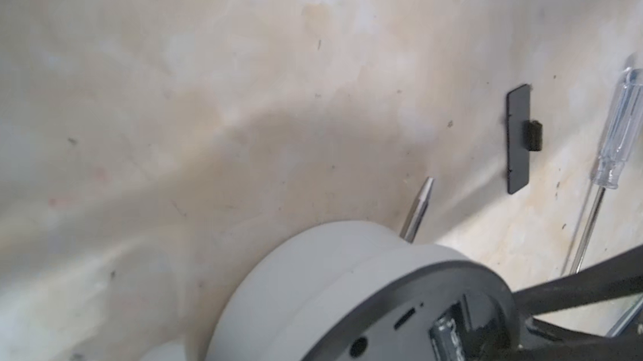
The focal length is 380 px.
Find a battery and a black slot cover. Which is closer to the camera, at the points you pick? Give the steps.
Battery: pixel (448, 349), depth ≈ 12.0 cm
Black slot cover: pixel (519, 140), depth ≈ 19.7 cm
Depths: 12.0 < 19.7
Closer to the camera: battery
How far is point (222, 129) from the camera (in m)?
0.117
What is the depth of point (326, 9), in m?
0.124
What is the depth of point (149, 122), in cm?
10.5
